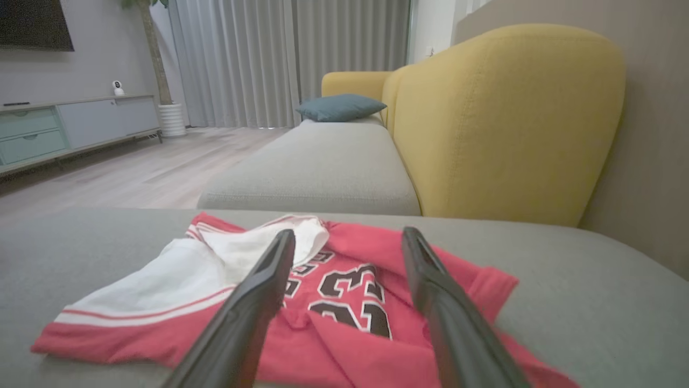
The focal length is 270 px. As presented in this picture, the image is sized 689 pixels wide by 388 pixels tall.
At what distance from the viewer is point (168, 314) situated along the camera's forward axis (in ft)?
0.736

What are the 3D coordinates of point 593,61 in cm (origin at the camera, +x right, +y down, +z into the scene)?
(40.8, -25.3, 41.3)

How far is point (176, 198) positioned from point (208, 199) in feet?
3.291

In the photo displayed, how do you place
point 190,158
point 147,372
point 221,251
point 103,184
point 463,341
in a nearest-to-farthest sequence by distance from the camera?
point 463,341 < point 147,372 < point 221,251 < point 103,184 < point 190,158

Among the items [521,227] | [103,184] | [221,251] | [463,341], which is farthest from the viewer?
[103,184]

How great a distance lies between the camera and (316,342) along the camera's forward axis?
7.96 inches

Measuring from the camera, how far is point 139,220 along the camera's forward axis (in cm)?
42.5

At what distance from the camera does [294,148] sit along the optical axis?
886 mm

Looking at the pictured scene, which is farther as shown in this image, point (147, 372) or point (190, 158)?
point (190, 158)

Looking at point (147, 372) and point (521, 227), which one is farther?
point (521, 227)

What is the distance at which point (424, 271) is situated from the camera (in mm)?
82

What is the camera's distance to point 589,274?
11.70 inches

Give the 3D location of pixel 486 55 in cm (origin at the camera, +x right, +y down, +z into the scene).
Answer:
(24.2, -27.5, 44.6)

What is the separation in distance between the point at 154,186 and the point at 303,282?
178.8cm

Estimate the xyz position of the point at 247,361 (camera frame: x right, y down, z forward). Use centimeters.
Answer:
(-2.5, 3.7, 6.7)

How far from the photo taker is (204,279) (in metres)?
0.263

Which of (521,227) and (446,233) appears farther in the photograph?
(521,227)

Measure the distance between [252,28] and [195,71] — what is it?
0.978 m

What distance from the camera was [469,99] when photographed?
1.533 feet

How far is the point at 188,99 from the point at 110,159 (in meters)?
1.801

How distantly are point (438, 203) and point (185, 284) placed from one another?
0.492 m

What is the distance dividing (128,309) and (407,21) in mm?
3805

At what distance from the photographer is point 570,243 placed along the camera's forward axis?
0.371m
